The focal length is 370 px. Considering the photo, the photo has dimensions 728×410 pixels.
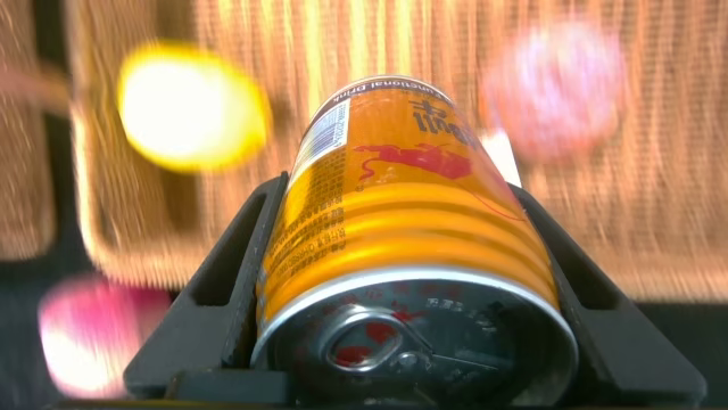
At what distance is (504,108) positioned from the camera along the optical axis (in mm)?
194

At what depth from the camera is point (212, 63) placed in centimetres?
19.8

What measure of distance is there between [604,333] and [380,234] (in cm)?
4.9

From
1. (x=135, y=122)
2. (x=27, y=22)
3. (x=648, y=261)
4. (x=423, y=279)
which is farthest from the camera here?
(x=27, y=22)

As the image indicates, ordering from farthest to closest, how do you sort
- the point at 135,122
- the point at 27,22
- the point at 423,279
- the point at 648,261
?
the point at 27,22
the point at 648,261
the point at 135,122
the point at 423,279

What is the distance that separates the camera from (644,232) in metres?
0.23

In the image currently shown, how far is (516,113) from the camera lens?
188mm

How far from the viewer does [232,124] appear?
7.75 inches

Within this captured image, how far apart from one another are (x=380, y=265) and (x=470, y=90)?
0.20 metres

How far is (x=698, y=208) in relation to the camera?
0.23 meters

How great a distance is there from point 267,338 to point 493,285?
0.142ft

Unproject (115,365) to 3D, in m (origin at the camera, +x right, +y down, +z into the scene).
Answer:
(-0.147, 0.093, 0.219)

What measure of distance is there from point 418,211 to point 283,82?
0.20 m

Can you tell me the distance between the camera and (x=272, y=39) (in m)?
0.24

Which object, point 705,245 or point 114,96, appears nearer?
point 114,96

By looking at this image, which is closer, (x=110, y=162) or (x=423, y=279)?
(x=423, y=279)

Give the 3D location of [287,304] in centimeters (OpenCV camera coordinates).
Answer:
(-1.4, 1.8, 6.9)

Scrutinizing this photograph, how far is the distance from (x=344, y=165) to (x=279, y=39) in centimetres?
18.9

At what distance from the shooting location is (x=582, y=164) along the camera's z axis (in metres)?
0.23

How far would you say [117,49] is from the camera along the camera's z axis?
0.669 ft

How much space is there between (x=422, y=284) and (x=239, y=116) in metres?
0.17

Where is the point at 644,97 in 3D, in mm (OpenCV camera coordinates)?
(175, -69, 227)

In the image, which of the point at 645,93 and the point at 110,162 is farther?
the point at 645,93
